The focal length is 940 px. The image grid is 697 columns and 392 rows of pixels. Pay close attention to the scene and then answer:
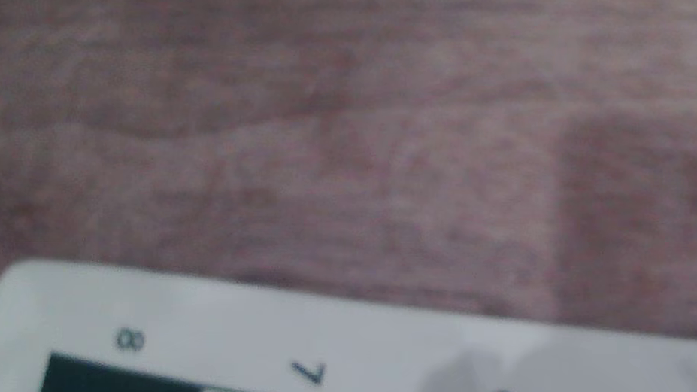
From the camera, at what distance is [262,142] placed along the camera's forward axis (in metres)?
0.195

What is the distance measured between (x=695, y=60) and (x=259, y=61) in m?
0.096

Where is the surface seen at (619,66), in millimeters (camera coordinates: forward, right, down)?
(190, 57, -28)

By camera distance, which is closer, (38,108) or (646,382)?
(646,382)

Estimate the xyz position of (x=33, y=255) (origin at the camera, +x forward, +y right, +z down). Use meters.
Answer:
(0.192, -0.072, 0.012)

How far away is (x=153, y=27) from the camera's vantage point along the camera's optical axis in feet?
0.722

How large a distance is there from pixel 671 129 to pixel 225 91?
9.6 centimetres

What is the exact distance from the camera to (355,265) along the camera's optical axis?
0.579ft

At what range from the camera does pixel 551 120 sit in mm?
185

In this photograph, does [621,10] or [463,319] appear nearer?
[463,319]

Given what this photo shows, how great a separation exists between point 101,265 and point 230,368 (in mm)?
39

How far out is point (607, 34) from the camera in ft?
0.637

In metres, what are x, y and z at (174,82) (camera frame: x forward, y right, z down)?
(0.209, -0.042, -0.027)

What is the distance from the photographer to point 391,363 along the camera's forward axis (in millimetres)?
165

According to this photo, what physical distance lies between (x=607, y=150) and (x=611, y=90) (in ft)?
0.049

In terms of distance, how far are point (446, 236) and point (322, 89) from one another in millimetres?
46

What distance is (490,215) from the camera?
6.95 inches

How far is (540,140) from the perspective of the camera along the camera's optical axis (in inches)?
7.21

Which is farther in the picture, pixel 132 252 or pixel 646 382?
pixel 132 252

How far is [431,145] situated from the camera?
0.614 feet

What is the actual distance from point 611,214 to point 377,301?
4.8 cm
